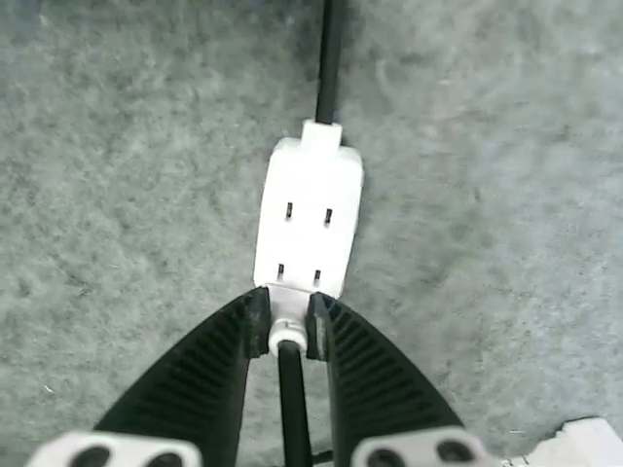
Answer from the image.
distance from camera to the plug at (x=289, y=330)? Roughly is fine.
12 centimeters

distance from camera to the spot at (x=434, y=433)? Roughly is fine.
8 centimeters

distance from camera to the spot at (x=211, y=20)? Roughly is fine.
12 centimeters

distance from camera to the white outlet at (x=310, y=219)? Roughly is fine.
14 centimeters

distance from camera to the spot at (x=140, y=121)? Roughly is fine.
14 centimeters

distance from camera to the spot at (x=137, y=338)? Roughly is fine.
17 centimeters

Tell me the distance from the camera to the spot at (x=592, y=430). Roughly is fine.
20 centimeters

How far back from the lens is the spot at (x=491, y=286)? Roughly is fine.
17 centimeters

